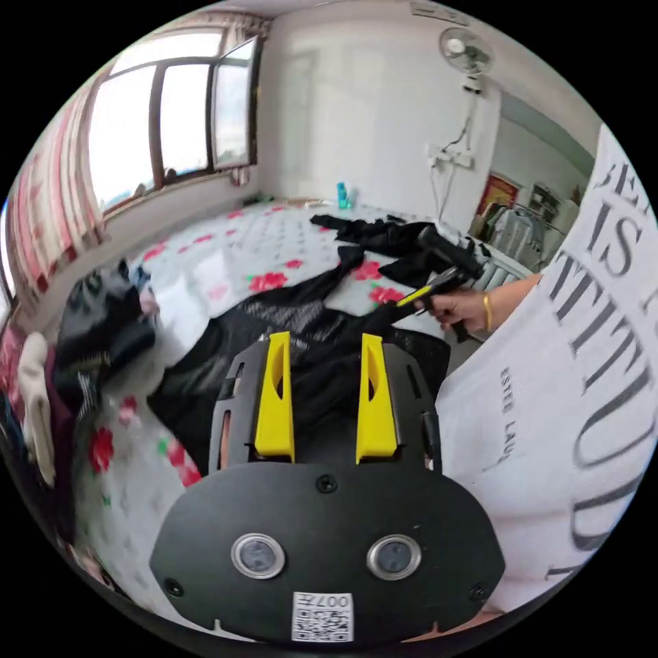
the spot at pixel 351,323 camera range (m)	0.43
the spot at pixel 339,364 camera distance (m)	0.38
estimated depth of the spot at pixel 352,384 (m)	0.35
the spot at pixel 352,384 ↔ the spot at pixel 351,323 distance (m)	0.14
